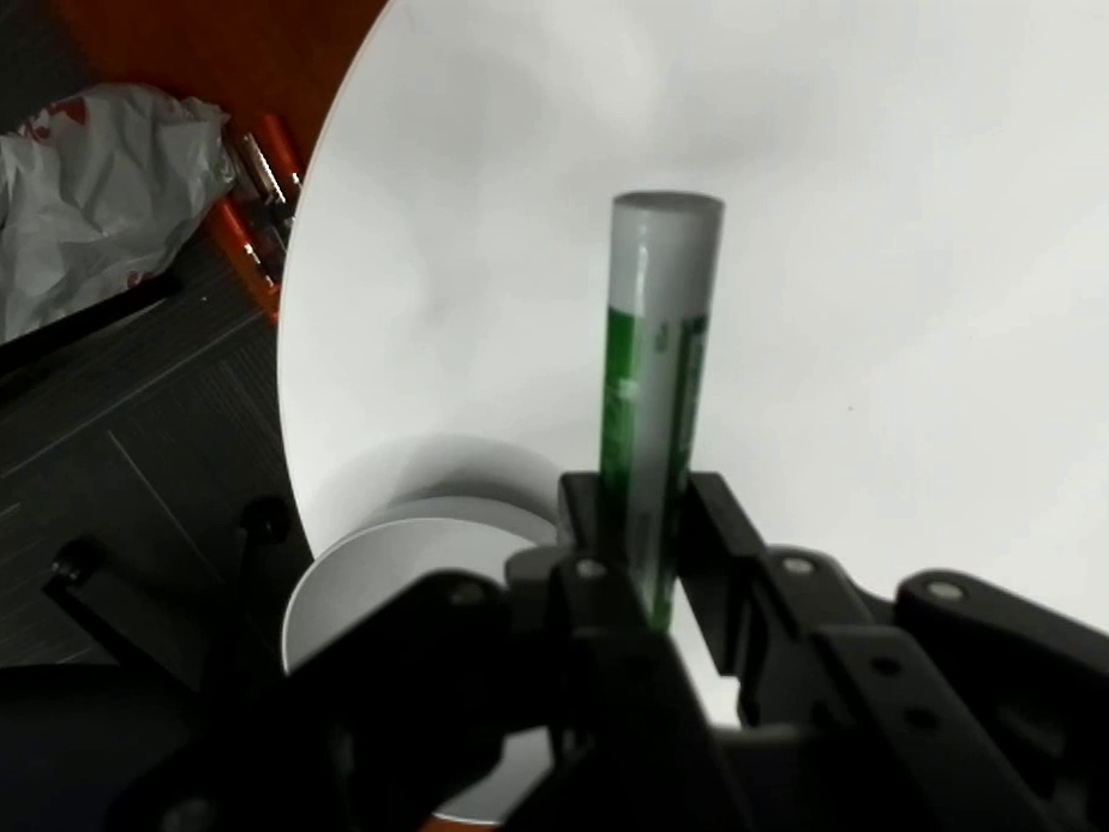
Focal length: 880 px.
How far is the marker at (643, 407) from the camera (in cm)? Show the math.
Real size ~ 1.6 cm
Edge pixels: (602, 403), (697, 413)
Size in pixels = sqrt((697 - 602)**2 + (413 - 403)**2) = 96 px
Distance from the camera = focal length * real size / size in pixels = 880 * 1.6 / 96 = 14.7 cm
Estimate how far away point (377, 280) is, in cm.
40.8
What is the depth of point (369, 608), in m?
0.456
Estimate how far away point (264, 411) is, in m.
1.339
